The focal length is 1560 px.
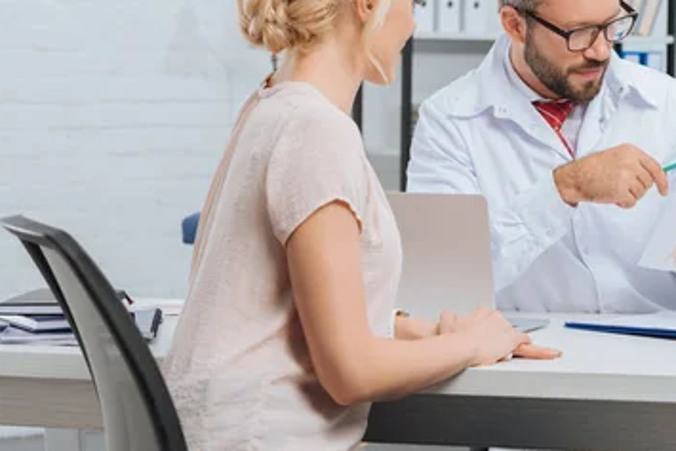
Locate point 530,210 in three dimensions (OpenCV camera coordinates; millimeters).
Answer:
(316, -25, 2557)

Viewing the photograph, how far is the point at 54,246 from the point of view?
1.53 m

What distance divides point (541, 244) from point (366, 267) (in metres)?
0.81

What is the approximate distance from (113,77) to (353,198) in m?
3.15

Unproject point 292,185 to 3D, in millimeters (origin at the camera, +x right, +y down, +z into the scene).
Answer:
(-50, -44, 1705)

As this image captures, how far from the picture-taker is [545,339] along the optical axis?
2.18 meters

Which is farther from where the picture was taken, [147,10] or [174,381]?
[147,10]

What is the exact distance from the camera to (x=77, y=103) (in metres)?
4.75

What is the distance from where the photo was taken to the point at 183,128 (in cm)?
486

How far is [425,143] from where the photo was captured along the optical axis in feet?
9.15

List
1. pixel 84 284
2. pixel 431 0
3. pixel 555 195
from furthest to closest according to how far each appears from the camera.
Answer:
pixel 431 0
pixel 555 195
pixel 84 284

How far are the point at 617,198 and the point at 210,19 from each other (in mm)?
2683

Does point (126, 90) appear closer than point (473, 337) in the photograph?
No

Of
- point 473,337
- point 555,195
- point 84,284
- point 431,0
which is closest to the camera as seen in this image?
point 84,284

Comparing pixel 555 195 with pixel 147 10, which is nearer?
pixel 555 195

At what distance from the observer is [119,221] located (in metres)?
4.83

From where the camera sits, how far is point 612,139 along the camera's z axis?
271 cm

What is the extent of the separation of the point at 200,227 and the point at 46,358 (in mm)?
355

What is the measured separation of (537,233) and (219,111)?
2.47 meters

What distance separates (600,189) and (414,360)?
0.73 meters

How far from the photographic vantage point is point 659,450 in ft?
6.52

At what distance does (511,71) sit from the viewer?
277 centimetres

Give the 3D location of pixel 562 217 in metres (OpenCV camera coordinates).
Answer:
(0.37, -0.01, 2.53)
